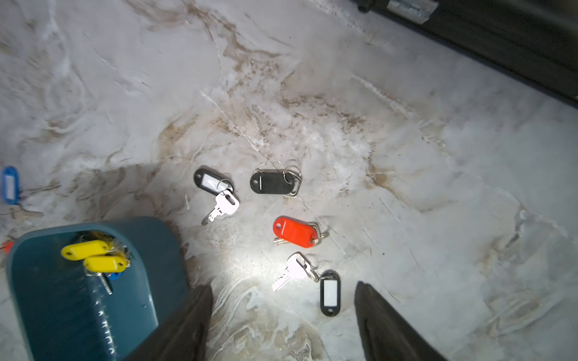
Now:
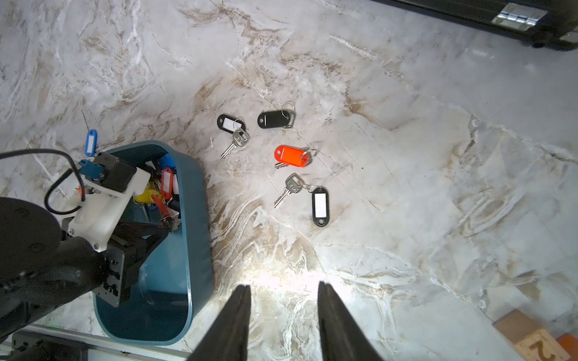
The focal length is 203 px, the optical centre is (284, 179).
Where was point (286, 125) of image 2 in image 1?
[289, 193]
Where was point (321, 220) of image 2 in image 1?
[331, 309]
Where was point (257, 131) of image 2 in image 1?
[249, 194]
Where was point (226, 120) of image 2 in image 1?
[206, 177]
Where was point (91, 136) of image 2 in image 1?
[9, 176]
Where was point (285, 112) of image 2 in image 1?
[287, 176]
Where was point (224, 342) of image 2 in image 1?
on the gripper
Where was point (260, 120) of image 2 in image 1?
[254, 181]
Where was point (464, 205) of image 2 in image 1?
[496, 305]
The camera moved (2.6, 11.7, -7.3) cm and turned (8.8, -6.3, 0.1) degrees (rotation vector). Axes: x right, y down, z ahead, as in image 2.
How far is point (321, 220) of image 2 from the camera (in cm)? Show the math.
Same point in image 1: (331, 309)
Lens distortion: small, but non-square pixels can throw off triangulation
Estimated depth ≈ 26.9 cm
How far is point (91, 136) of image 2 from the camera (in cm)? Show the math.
Same point in image 1: (9, 176)
Lens distortion: small
Corrected for the turn = (9, 176) rotated by (-8.8, 6.3, -0.1) degrees = (62, 206)
Disparity in y = 206 - 136 = 70 px
Pixels from centre = 206 - 179 = 27 px
Depth = (focal length × move down - pixels from centre × move ahead) / disparity = (203 × 11.7 - 27 × (-7.3)) / 70 = (2375.1 - (-197.1)) / 70 = 2572.2 / 70 = 36.7 cm
